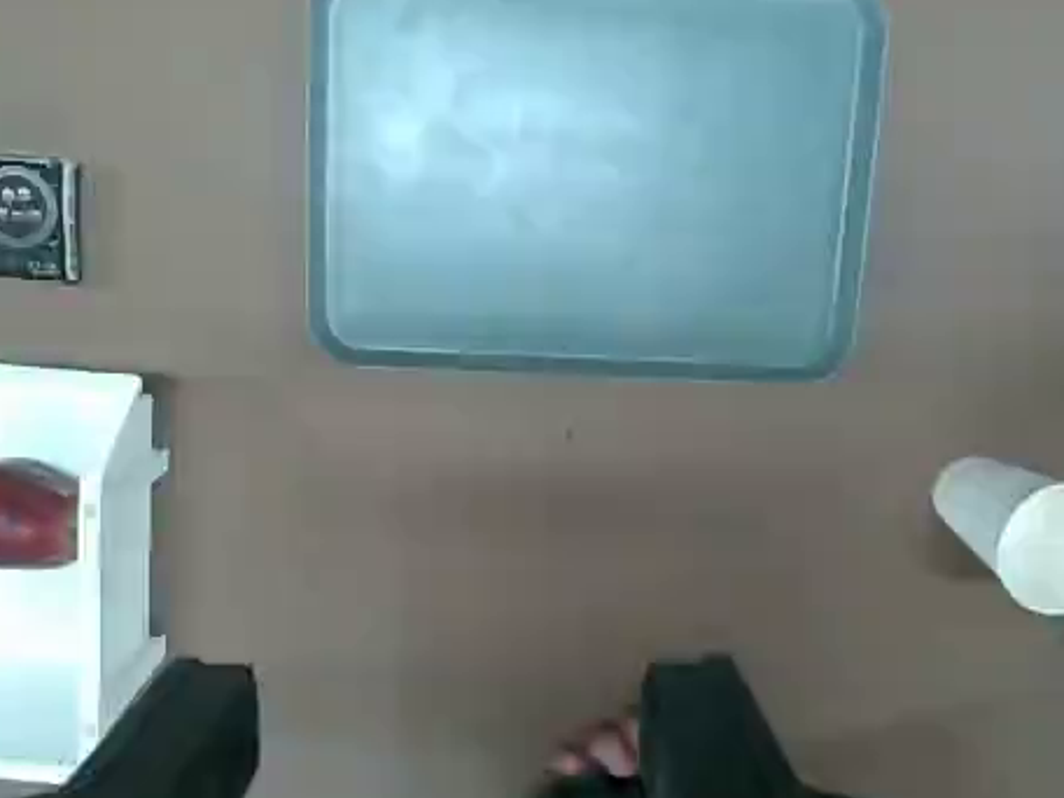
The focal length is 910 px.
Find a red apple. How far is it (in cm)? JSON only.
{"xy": [1, 512], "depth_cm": 53.7}
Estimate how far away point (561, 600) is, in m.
0.618
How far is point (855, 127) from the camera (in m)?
0.562
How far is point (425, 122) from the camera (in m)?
0.559
